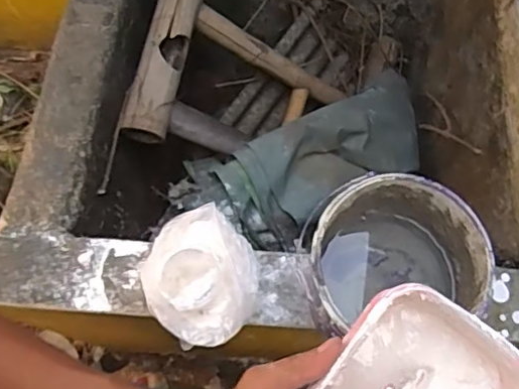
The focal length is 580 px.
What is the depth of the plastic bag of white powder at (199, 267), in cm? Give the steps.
Edge pixels: (204, 205), (203, 347)
Real size: about 17.5 cm
Size in pixels = sqrt((204 - 203)^2 + (347 - 205)^2) = 142 px
Distance from the camera = focal length * real size / size in pixels = 580 * 17.5 / 142 = 71.5 cm
